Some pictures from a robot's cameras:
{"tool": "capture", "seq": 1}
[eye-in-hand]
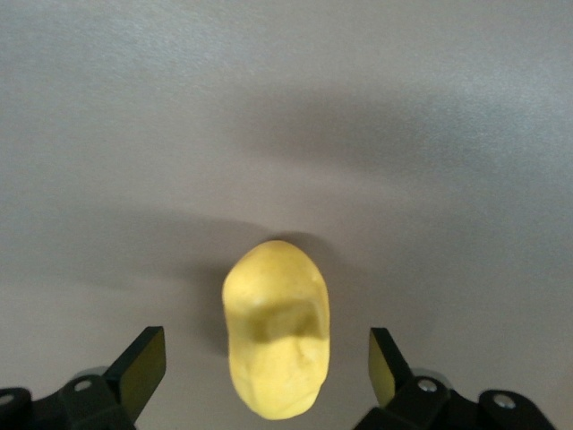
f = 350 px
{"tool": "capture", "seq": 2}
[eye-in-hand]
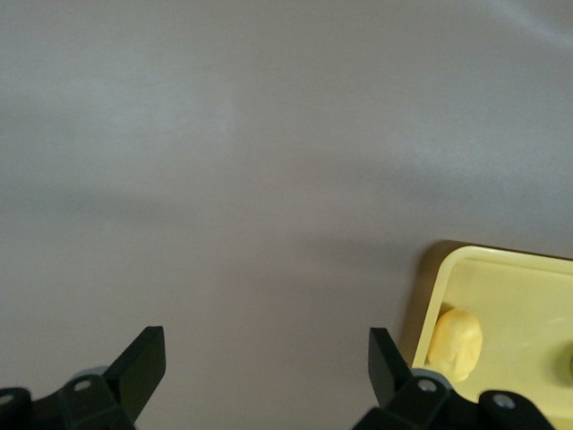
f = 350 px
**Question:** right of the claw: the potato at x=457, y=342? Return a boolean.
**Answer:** true

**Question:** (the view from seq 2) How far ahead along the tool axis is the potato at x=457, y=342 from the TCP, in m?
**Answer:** approximately 0.233 m

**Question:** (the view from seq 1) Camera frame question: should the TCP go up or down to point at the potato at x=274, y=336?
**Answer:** up

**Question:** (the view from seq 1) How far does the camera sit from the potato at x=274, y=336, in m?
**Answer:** approximately 0.140 m

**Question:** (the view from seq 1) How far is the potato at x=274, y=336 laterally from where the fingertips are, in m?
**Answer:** 0.005 m to the right

